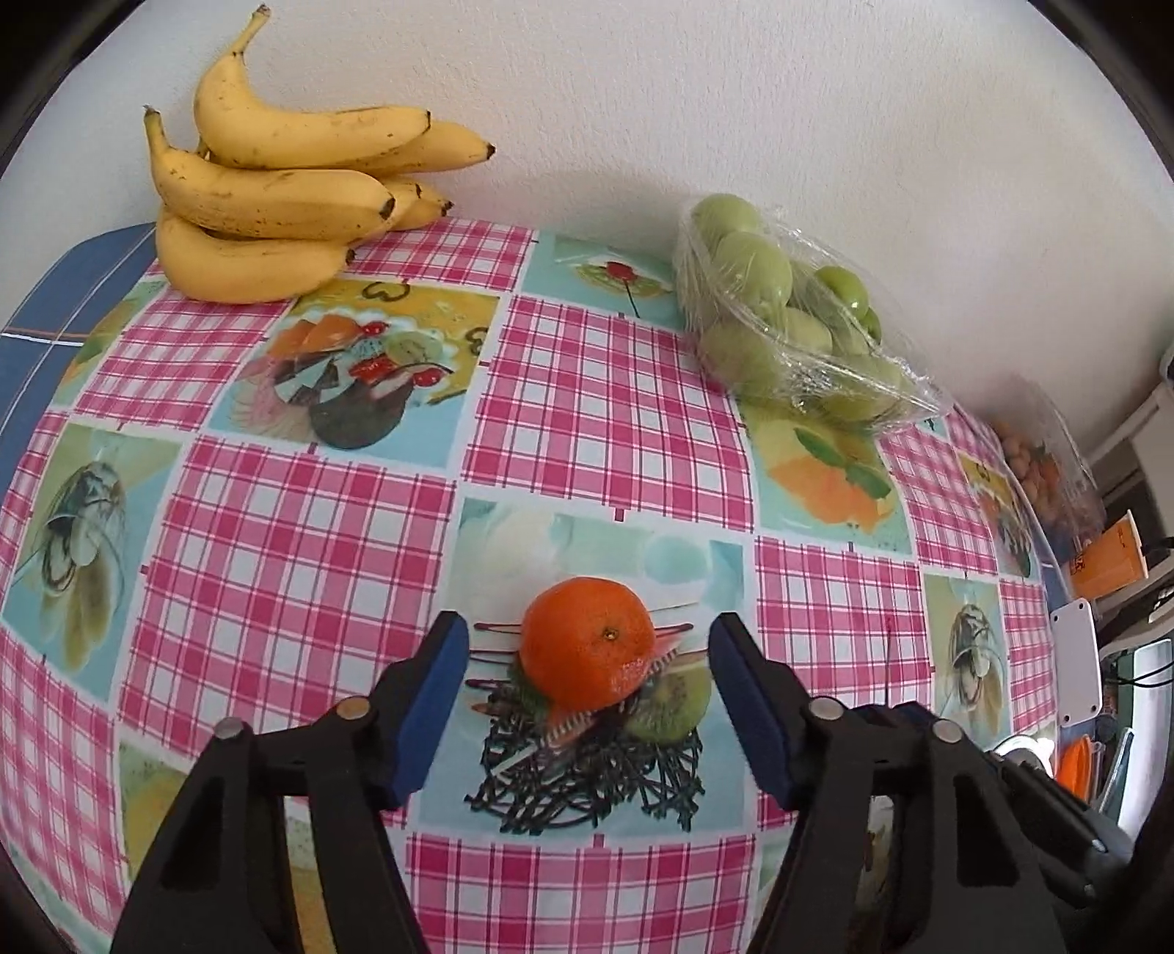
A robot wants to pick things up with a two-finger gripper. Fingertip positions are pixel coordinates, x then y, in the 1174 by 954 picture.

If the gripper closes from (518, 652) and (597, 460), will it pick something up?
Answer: No

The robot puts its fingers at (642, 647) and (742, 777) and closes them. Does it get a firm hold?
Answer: No

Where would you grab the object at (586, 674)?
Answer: [[525, 572], [631, 727]]

